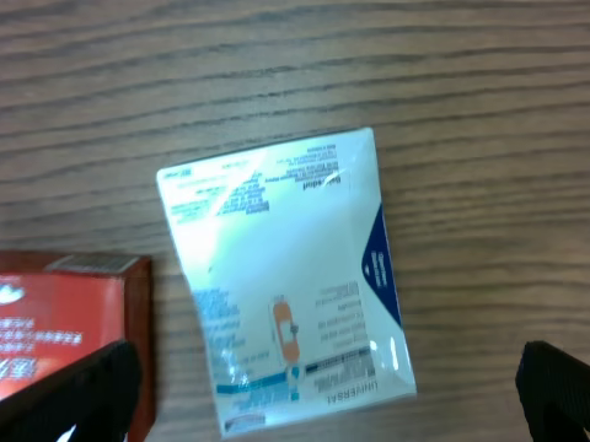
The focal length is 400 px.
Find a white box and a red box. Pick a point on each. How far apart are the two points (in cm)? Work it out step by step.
White box: pixel (275, 215), depth ~ 14.7 cm
Red box: pixel (36, 306), depth ~ 15.5 cm
Difference across the image ~ 10.2 cm
Depth difference = 15.5 - 14.7 = 0.8 cm
Total distance = sqrt(difference across the image**2 + depth difference**2) = sqrt(10.2**2 + 0.8**2) = 10.2 cm
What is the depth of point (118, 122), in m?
0.17
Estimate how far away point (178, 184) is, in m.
0.14
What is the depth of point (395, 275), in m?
0.19
